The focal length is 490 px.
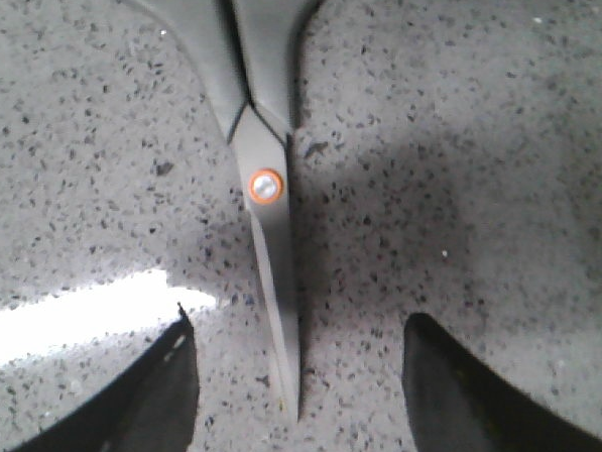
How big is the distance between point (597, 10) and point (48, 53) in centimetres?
17.1

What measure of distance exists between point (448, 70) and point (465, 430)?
11.2 cm

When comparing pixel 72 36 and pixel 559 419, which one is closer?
pixel 559 419

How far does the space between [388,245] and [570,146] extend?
0.065 metres

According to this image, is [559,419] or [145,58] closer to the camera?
[559,419]

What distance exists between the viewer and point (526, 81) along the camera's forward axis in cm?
15.5

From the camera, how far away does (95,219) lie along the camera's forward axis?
0.162 m

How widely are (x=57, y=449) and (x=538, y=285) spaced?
14.6cm

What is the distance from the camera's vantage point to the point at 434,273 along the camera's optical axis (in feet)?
0.534

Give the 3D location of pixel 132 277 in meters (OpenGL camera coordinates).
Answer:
(-0.056, -0.017, -0.165)

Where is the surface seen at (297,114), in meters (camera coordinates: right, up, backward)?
(-0.001, 0.036, -0.158)

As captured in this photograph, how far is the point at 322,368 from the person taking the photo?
16.8 cm

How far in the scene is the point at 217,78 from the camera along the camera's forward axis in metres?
0.149

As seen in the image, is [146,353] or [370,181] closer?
[146,353]

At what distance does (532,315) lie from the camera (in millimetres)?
164

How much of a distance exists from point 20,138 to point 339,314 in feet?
0.387

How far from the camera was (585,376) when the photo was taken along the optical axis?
16.7 cm

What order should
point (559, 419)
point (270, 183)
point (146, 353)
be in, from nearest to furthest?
point (559, 419) → point (146, 353) → point (270, 183)

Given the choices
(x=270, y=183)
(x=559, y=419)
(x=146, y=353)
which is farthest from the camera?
(x=270, y=183)

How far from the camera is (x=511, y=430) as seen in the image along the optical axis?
7.2 cm

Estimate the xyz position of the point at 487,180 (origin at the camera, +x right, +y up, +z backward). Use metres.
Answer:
(0.060, 0.015, -0.159)

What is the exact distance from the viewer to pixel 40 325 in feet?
0.548

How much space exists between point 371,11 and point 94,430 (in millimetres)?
136
